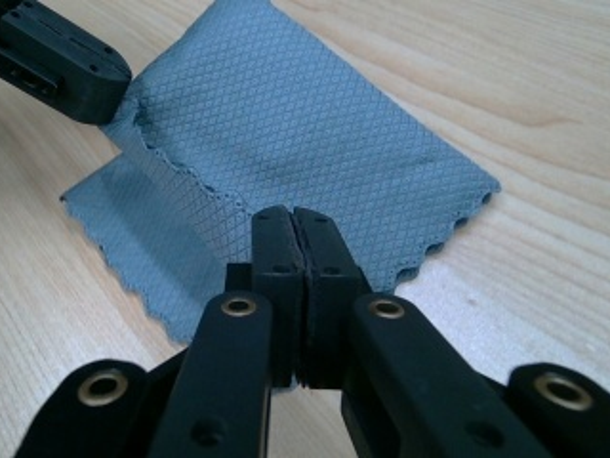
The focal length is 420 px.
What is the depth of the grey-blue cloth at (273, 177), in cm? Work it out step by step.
True size: about 10.7 cm
Opposite edges: (147, 304), (367, 84)
Size in the image = sqrt((367 - 147)^2 + (304 - 84)^2) = 311 px
Depth = focal length * true size / size in the image = 420 * 10.7 / 311 = 14.5 cm
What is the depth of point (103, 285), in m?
0.15
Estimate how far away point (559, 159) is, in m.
0.15
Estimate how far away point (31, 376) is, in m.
0.14
